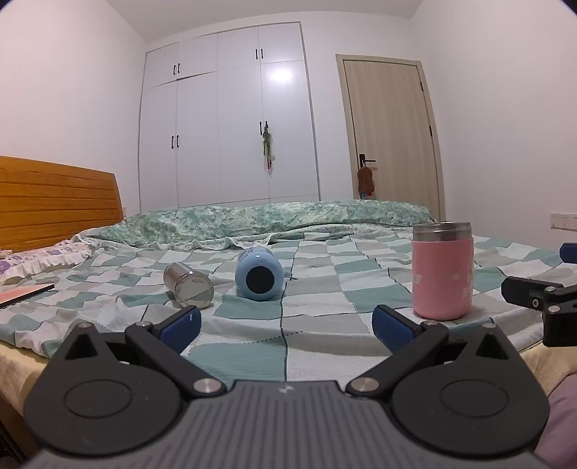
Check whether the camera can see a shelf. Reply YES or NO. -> NO
depth of the spot at (417,158)
Tell me briefly. -> The spot at (417,158) sits 229 centimeters from the camera.
Give the pixel coordinates of a bed. -> (324,281)
I'd like the distance from the camera to the spot at (86,118). Answer in a sentence. -> Seen from the camera, the spot at (86,118) lies at a depth of 149 centimeters.
